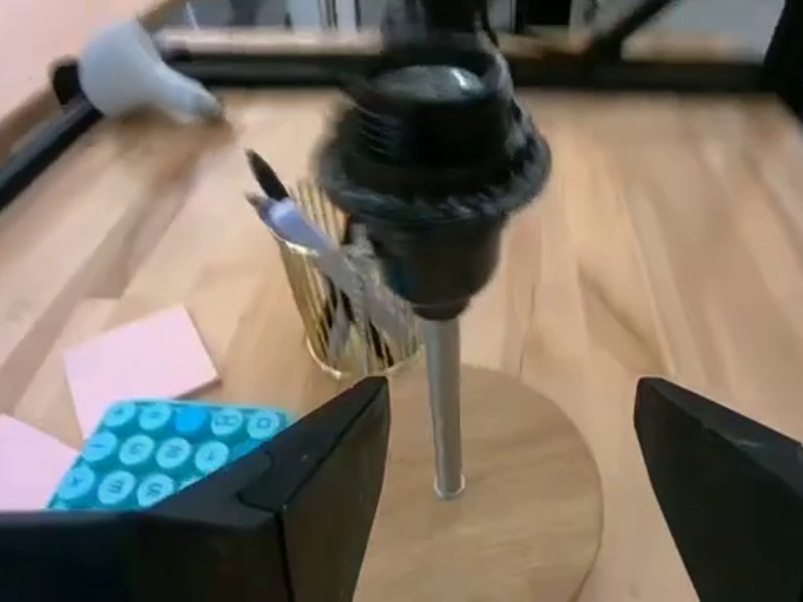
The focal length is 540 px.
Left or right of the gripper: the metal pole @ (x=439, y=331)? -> left
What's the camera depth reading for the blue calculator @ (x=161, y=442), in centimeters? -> 27.1 centimetres
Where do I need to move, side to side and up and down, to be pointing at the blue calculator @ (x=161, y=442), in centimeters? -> left 16.3 centimetres / down 10.2 centimetres
